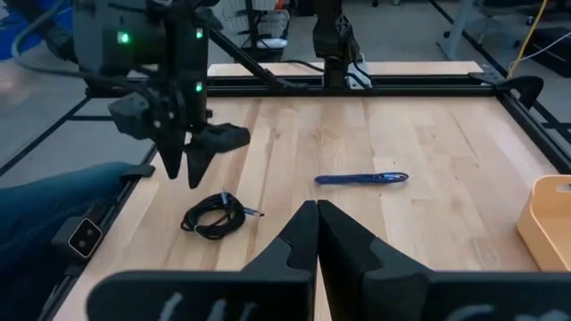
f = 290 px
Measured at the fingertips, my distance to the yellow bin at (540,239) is 39 centimetres.
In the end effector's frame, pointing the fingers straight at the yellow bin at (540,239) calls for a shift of 30 centimetres to the right and 15 centimetres down.
